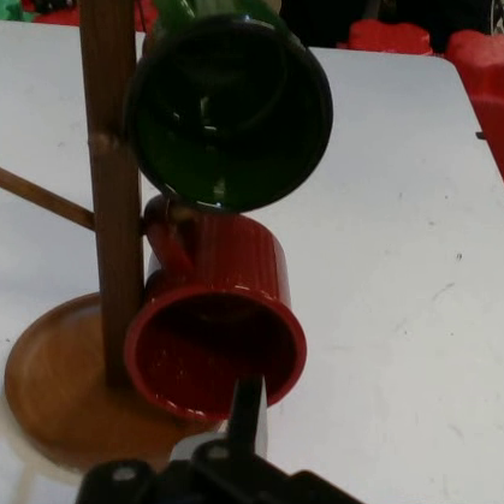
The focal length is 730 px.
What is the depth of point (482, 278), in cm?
60.9
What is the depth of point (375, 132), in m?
0.776
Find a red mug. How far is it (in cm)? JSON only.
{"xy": [214, 324], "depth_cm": 48.2}
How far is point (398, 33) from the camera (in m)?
1.077
